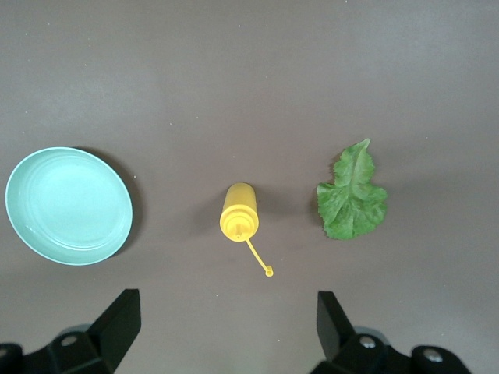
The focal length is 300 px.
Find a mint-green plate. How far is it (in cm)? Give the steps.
Pixel: (68, 202)
Edge pixels: (10, 176), (127, 235)
Apparent size = √((127 − 10)² + (235 − 176)²) = 131 px
Actual size ≈ 19.9 cm
Depth = focal length × actual size / apparent size = 300 × 19.9 / 131 = 45.6 cm
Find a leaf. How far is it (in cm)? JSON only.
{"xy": [352, 206], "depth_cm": 50.1}
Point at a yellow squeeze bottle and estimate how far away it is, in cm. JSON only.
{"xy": [239, 216], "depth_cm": 35.7}
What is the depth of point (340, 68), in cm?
45.5
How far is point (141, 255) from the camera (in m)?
0.527
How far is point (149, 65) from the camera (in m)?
0.451
